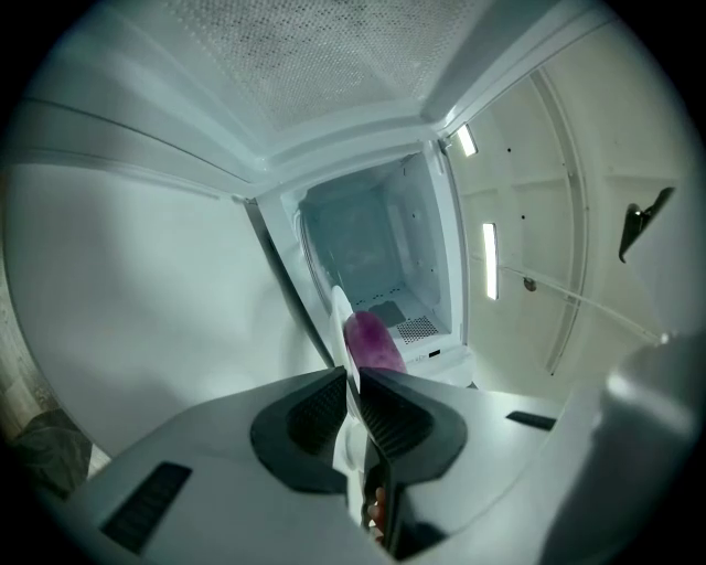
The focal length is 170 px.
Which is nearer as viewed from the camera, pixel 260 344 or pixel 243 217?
pixel 260 344

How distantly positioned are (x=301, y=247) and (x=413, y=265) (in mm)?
295

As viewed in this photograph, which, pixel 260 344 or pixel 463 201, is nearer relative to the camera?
pixel 260 344

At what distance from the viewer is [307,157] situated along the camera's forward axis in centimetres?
11.9

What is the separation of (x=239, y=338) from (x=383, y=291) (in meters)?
0.406

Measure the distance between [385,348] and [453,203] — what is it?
0.191 m

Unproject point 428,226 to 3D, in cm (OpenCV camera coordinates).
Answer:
(11.3, -8.7, 22.5)

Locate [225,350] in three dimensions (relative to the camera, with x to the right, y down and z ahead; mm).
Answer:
(-91, 47, 99)

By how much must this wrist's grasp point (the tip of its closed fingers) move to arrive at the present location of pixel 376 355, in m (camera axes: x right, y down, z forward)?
(0.014, 0.007, 0.027)

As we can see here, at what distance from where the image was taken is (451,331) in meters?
0.254

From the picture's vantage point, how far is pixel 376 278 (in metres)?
0.474

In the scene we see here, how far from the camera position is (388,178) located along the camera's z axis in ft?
0.922

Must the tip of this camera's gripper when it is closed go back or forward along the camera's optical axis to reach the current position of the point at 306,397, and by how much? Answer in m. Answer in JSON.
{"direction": "back", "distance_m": 0.043}

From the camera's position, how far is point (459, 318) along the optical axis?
0.801 feet

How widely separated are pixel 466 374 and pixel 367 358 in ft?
0.827

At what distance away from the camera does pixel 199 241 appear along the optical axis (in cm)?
9.9

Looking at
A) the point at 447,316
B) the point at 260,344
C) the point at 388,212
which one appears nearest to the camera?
the point at 260,344

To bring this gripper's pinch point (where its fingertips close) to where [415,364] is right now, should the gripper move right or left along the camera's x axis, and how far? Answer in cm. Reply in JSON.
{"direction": "right", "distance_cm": 10.6}

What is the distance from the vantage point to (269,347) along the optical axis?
0.500 feet

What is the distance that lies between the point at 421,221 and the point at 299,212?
20.8 centimetres

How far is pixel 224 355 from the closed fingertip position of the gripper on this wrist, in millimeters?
99

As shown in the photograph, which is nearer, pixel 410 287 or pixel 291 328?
pixel 291 328

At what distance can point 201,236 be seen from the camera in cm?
10.2

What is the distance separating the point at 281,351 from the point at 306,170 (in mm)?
192

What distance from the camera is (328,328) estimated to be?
22.9 centimetres

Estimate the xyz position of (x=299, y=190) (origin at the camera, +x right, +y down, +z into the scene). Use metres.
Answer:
(-0.063, -0.115, 0.180)

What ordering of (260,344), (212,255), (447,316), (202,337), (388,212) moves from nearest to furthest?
1. (202,337)
2. (212,255)
3. (260,344)
4. (447,316)
5. (388,212)
